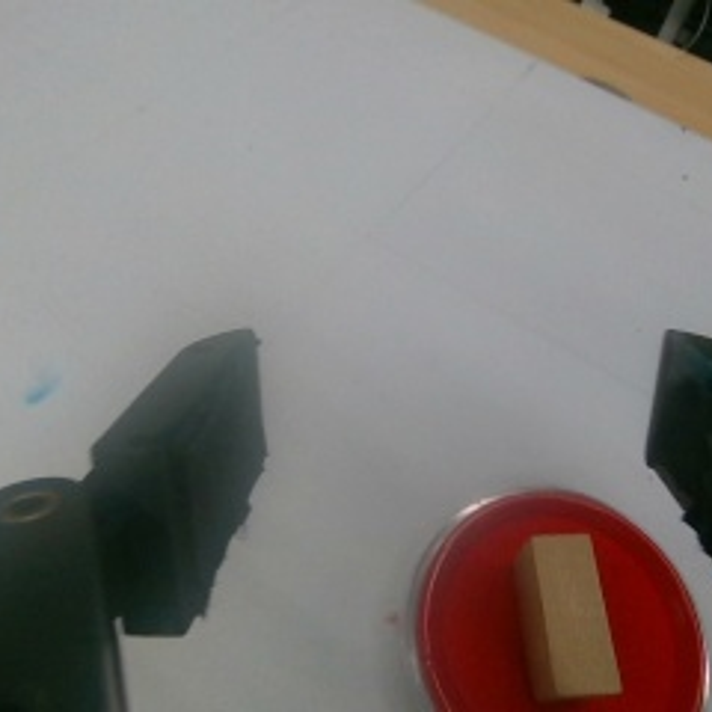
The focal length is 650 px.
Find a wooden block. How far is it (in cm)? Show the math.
Location: (571, 615)
Endpoints: (524, 624), (605, 609)
Span in the image = √((605 - 524)² + (624 - 609)²) = 82 px
True span ≈ 2.0 cm
Depth = focal length × true span / span in the image = 650 × 2.0 / 82 = 15.9 cm
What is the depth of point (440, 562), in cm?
17.2
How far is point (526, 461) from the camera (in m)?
0.207
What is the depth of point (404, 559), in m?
0.186
